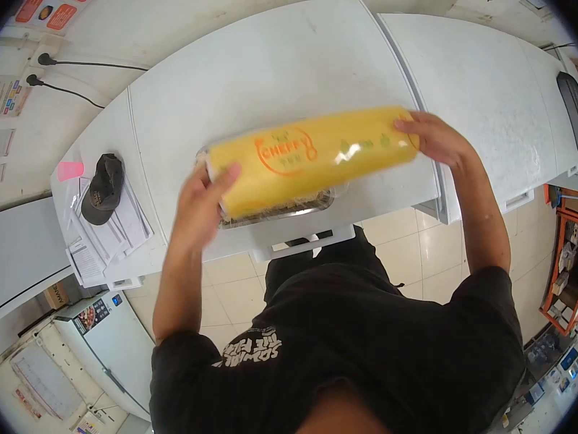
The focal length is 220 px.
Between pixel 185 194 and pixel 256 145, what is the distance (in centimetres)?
10.6

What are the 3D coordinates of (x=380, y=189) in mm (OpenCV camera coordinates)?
(225, -67, 511)

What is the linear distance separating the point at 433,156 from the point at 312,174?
0.675ft

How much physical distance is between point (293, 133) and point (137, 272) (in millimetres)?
784

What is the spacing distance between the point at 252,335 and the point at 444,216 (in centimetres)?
60.8

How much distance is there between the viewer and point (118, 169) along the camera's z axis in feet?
1.832

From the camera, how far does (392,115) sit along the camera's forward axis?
0.938ft

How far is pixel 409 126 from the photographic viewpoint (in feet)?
0.849

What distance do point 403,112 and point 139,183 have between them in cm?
73.1

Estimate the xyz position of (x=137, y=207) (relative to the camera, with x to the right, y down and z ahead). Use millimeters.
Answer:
(-497, -35, 607)

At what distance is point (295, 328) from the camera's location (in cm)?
35.9

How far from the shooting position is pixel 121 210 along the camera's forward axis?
2.022 ft

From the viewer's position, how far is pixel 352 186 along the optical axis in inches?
20.40

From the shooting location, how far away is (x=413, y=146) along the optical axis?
29.0 centimetres

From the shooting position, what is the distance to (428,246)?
1374mm

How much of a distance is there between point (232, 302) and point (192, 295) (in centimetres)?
154.9

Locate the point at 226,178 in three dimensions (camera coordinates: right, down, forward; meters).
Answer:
(-0.069, -0.043, 0.238)

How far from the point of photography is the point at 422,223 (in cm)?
136.1
